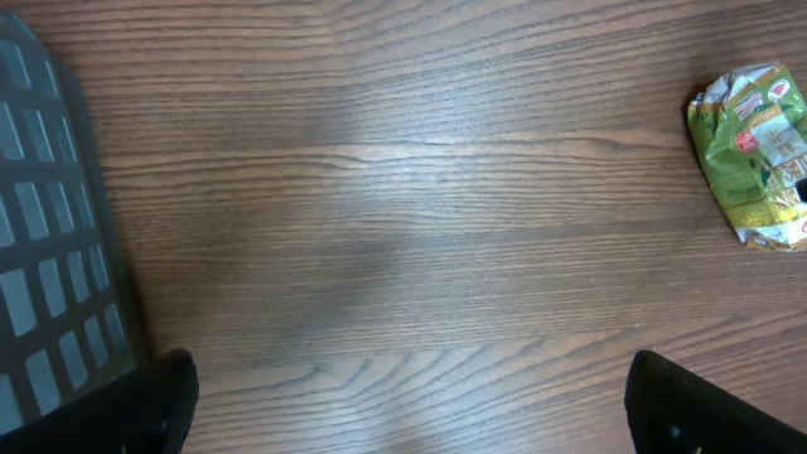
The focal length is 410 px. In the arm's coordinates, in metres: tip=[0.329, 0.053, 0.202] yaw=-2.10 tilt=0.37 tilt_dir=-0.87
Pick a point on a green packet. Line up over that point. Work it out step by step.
Green packet: pixel (747, 112)
Where the gripper would land: (367, 242)
Gap right in the image ≈ 0.266 m
Gap up in the image ≈ 0.096 m
Image right, in the arm's axes = (cos(yaw), sin(yaw)) = (cos(-2.10), sin(-2.10)) = (-0.505, -0.863)
Image up, in the arm's axes = (-sin(yaw), cos(yaw)) = (0.863, -0.505)
Move = gap right × image right + gap up × image up = 0.266 × (-0.505, -0.863) + 0.096 × (0.863, -0.505) = (-0.051, -0.278) m
Target = tip + move = (0.329, 0.053) + (-0.051, -0.278) = (0.278, -0.225) m
Distance to move = √((-0.051)² + (-0.278)²) = 0.283 m
Lined up before moving (within 0.02 m)? 0.283 ≥ 0.02, so no
